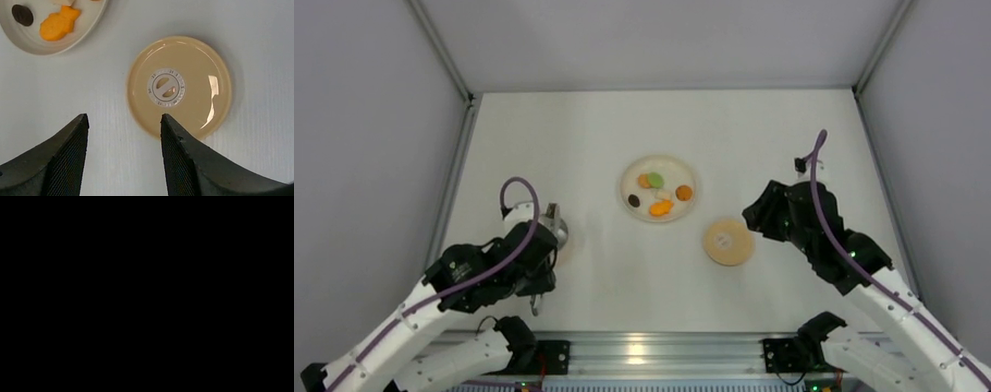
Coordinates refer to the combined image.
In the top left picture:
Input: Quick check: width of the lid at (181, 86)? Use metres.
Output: approximately 0.040 m
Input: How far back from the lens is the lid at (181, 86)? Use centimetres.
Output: approximately 30.9 cm
